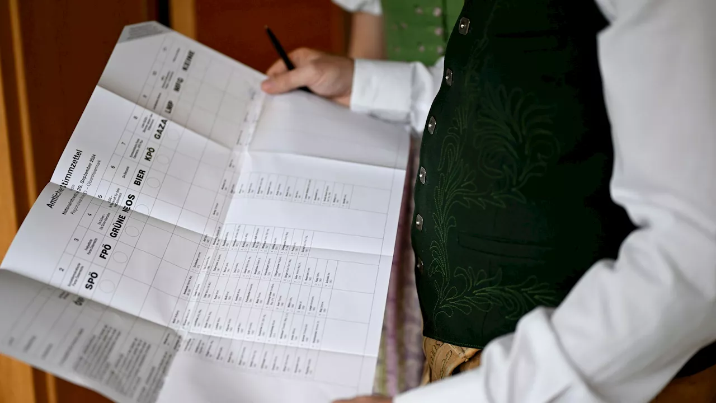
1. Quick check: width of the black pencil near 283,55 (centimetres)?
roughly 0.8 cm
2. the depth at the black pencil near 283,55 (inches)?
roughly 41.0 in
